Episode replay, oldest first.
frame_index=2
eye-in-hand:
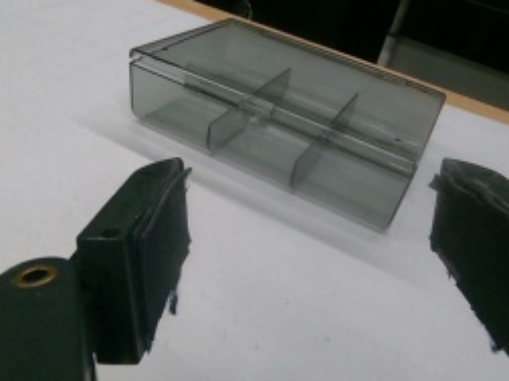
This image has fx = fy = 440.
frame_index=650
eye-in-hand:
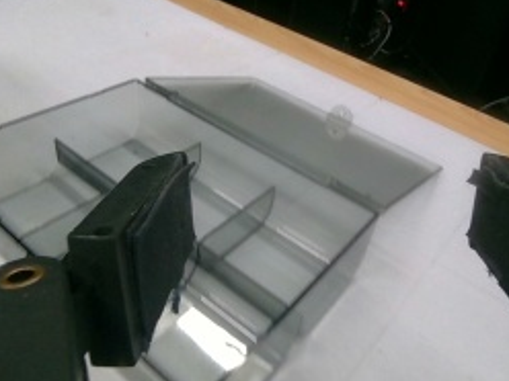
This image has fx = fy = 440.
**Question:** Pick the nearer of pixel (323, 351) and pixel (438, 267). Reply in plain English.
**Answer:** Comparing how far pixel (323, 351) and pixel (438, 267) are from the camera, the nearer is pixel (323, 351).

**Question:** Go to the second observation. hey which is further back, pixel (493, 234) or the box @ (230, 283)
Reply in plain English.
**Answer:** Between the box @ (230, 283) and pixel (493, 234), the one that lies farther from the camera is the box @ (230, 283).

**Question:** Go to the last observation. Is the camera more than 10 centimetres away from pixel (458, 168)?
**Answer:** yes

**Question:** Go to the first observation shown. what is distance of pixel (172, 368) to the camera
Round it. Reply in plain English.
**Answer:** From the lens, pixel (172, 368) is about 17 centimetres away.

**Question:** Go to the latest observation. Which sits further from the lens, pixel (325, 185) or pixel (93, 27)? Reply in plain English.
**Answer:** Ranking pixel (93, 27) and pixel (325, 185) by depth, the farther comes out as pixel (93, 27).

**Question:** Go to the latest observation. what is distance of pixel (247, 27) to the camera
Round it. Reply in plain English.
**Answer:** From the lens, pixel (247, 27) is about 54 centimetres away.

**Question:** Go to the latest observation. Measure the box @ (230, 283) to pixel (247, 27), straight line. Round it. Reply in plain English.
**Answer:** A straight line from the box @ (230, 283) to pixel (247, 27) would be 40 centimetres long.

